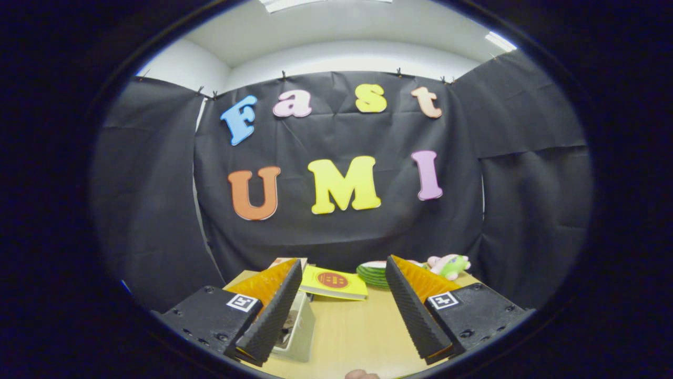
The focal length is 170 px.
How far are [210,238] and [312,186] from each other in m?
0.818

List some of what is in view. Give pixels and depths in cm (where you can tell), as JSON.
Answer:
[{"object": "green striped plate", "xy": [374, 275], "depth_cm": 61.4}, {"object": "pale wooden tabletop", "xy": [357, 331]}, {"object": "yellow book", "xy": [336, 283], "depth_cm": 59.9}, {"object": "black cloth wall", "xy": [341, 231], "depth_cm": 87.1}, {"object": "whitish storage box", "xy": [298, 335]}]

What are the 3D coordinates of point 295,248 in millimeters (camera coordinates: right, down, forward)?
(-253, 318, 864)

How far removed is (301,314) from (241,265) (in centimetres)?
76.0

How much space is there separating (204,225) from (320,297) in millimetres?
910

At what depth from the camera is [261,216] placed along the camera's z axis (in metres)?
0.882

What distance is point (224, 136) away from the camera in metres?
0.892

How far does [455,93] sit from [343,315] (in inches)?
64.92

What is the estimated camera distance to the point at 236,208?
2.895 ft

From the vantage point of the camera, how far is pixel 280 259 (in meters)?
0.799

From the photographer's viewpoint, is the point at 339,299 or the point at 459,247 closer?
the point at 339,299

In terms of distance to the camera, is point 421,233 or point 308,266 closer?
point 308,266

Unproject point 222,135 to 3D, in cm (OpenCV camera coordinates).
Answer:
(-81.5, -47.7, 89.0)

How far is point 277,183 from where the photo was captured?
35.04 inches

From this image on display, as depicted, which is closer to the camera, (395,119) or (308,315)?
(308,315)

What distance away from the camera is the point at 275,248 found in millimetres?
864

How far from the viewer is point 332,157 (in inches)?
35.23

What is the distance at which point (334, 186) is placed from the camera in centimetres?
89.0
